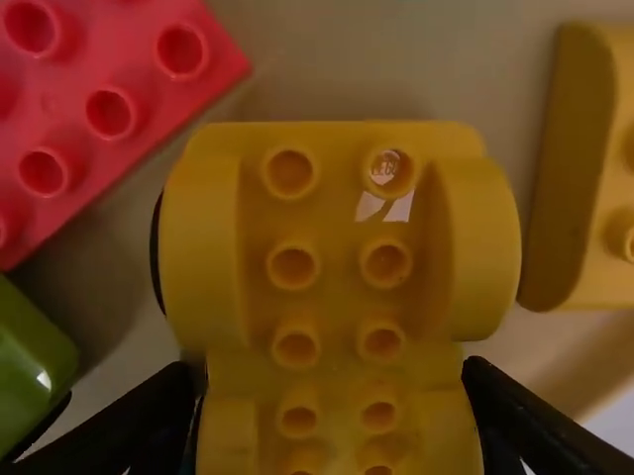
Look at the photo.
planar end effector move to the red block at (x=124, y=94) (centimeters; use signs: + is left and up) = 3, 7
the green block at (x=25, y=365) lateral side vs the fingertips = left
Wrist-cam up/down from the gripper's centerline toward the studded yellow block at (x=337, y=257) = up
